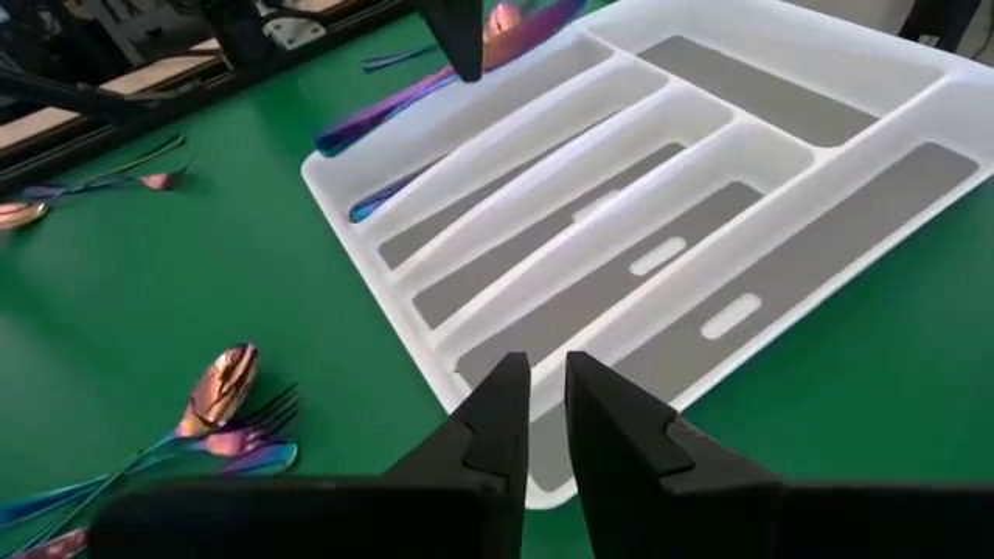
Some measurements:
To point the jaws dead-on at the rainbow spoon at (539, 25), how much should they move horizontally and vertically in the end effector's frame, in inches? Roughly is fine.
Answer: right 1 inch / up 4 inches
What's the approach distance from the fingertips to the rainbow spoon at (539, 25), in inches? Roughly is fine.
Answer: 15 inches
